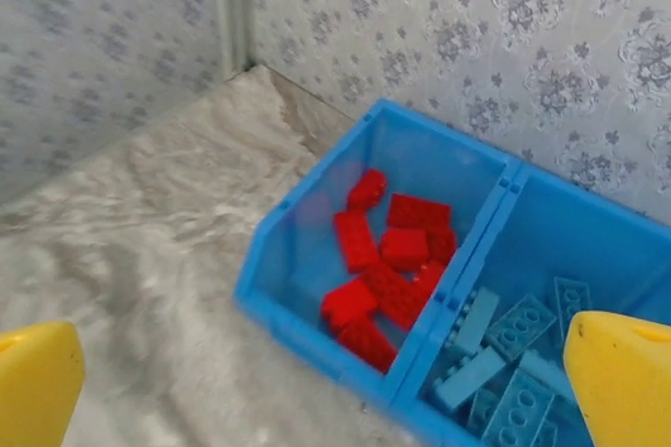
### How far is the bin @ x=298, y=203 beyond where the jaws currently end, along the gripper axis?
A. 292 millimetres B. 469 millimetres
A. 292 millimetres

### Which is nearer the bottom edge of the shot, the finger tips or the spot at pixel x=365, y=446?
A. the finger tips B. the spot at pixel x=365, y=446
B. the spot at pixel x=365, y=446

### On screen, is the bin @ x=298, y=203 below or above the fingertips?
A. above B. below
A. above

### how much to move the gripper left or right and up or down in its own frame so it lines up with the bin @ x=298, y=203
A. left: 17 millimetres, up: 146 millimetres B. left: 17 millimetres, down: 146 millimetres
B. left: 17 millimetres, down: 146 millimetres

